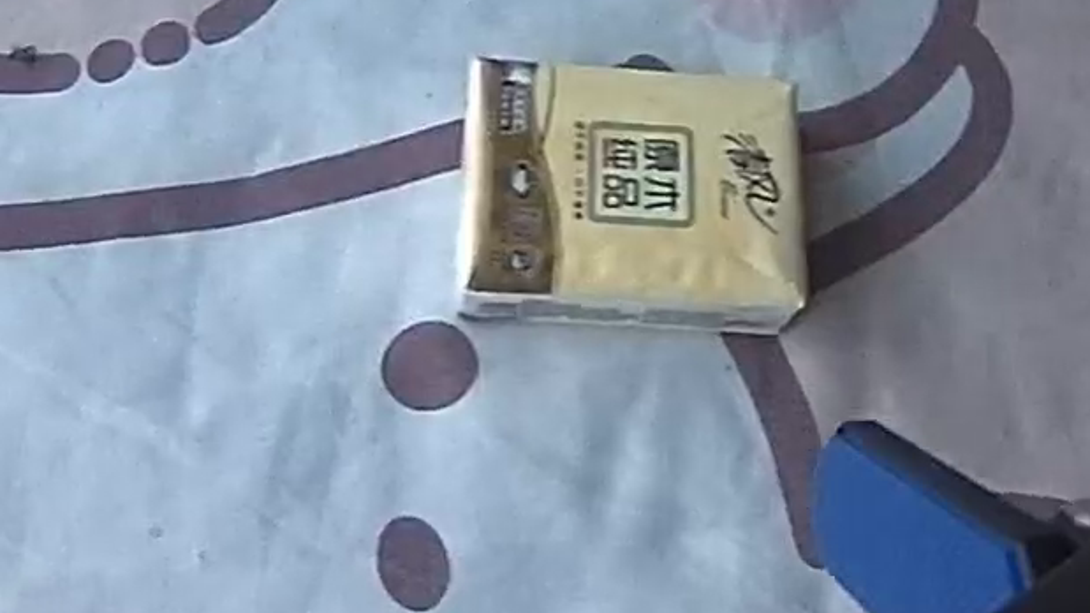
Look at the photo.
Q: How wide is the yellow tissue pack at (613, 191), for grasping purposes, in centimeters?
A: 7.4 centimeters
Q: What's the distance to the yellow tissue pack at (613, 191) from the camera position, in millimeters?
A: 275 millimeters
